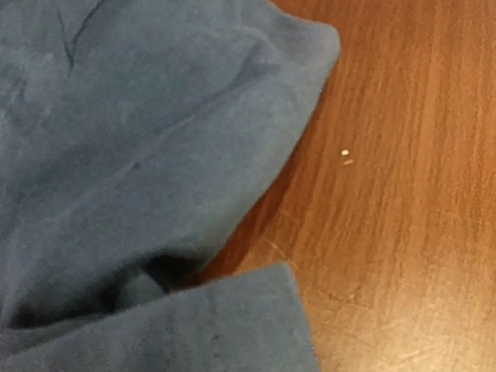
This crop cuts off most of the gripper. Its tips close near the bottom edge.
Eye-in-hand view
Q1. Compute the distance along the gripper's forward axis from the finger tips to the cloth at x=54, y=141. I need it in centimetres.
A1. approximately 5.2 cm

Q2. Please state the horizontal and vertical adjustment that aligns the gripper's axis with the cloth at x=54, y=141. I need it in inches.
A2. left: 2.3 in and up: 1.4 in

